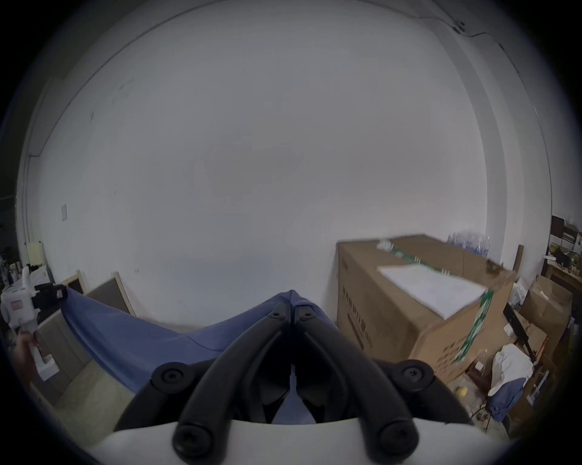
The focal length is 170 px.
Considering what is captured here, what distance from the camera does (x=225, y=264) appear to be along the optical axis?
0.831m

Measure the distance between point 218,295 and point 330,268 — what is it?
63.4 centimetres

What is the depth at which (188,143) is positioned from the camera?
0.703 metres

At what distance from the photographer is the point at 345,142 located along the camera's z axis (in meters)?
0.718

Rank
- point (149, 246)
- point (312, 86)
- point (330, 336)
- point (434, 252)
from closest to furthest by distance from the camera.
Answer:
point (330, 336), point (434, 252), point (312, 86), point (149, 246)

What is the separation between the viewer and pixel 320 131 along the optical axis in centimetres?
70.8

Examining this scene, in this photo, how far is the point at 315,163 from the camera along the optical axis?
739 millimetres

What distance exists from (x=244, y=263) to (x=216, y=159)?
0.527m

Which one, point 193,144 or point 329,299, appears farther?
point 329,299

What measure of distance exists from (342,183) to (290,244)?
0.379m

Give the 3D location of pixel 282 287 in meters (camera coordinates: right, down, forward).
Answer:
(-0.044, 0.279, 0.858)

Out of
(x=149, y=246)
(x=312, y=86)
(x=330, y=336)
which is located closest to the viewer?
(x=330, y=336)

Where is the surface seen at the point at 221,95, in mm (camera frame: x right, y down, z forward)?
(-356, -707, 655)

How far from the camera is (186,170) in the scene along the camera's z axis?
732 mm

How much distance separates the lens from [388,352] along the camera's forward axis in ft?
1.018

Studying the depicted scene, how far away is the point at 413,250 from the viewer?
602mm

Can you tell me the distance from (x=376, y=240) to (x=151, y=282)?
4.555 feet

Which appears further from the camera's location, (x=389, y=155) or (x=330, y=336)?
(x=389, y=155)

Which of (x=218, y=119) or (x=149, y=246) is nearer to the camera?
(x=218, y=119)

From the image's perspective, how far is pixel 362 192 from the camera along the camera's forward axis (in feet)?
2.508

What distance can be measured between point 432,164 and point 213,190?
1.211 m

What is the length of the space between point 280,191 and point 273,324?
2.366ft

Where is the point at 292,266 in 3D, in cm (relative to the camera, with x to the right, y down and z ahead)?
(1.0, 16.7, 83.5)
